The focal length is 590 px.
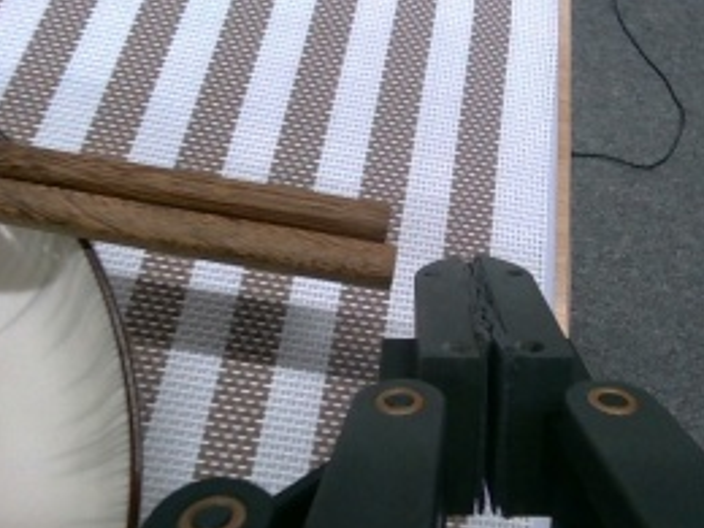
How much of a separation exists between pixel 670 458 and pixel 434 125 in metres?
0.116

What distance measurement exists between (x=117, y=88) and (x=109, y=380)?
8.7cm

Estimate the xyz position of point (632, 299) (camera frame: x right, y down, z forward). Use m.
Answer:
(0.421, 0.053, 0.840)

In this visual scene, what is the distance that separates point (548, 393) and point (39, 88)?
145mm

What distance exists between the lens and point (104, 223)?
0.099m

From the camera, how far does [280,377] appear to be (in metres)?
0.130

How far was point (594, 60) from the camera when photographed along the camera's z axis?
3.316 feet

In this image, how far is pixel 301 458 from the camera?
0.405 feet

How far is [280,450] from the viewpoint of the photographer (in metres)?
0.124

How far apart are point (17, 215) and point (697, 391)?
2.952 ft

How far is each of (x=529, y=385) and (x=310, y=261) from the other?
0.136ft

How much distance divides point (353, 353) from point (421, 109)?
7.0cm

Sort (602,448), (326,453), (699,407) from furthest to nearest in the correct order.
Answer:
(699,407)
(326,453)
(602,448)

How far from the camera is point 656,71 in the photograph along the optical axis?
39.77 inches

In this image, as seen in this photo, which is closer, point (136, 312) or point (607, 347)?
point (136, 312)

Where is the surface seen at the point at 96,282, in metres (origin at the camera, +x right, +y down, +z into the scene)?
(-0.042, 0.003, 0.102)

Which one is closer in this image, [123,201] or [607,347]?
[123,201]

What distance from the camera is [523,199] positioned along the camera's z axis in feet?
0.491

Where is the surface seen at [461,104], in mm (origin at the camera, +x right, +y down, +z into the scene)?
(31, -44, 160)

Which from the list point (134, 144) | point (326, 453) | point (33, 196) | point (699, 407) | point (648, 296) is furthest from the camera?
point (648, 296)

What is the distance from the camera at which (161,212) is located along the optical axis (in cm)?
10.0

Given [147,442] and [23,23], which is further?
[23,23]

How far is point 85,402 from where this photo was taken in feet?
0.354
